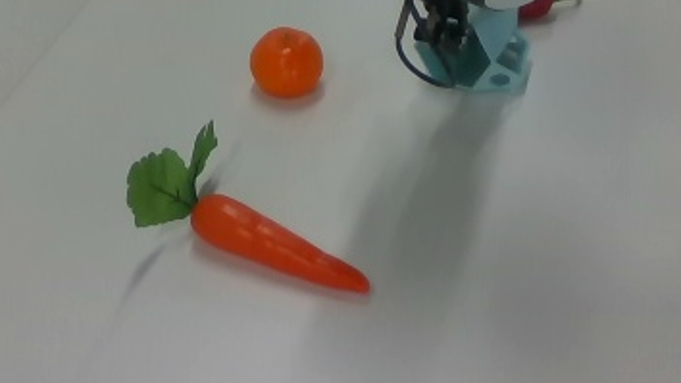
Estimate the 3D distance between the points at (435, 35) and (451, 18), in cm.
4.6
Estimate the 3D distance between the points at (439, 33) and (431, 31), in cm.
0.8
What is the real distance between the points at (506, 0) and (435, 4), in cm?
21.5
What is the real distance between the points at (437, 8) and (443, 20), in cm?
4.8
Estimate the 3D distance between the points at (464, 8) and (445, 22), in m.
0.04
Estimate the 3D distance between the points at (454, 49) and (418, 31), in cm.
5.0
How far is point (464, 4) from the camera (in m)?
1.11
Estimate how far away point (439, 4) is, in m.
1.09
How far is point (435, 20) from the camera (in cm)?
109.7
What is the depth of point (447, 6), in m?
1.10
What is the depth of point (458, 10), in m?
1.11
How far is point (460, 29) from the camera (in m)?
1.13
